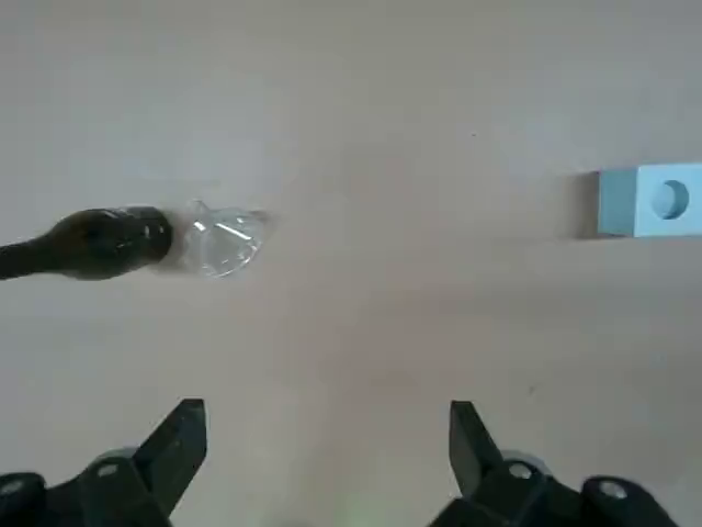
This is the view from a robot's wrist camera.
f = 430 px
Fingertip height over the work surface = 47.7 cm
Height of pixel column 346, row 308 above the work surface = 0.0 cm
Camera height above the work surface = 62.3 cm
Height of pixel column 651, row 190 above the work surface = 8.1 cm
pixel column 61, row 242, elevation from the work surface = 19.0 cm
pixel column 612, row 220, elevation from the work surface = 3.5 cm
